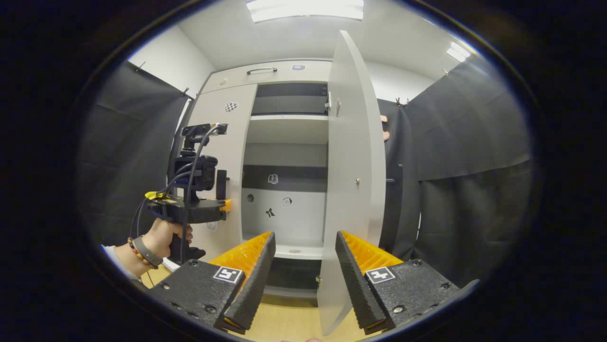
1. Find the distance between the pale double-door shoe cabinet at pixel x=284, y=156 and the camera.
71.5 cm
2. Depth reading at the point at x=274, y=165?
71.6 cm
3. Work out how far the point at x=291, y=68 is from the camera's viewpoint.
41.6 cm
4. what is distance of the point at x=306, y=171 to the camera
70.5 cm
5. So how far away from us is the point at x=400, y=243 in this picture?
86.0 cm
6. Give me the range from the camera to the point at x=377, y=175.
12.6 cm
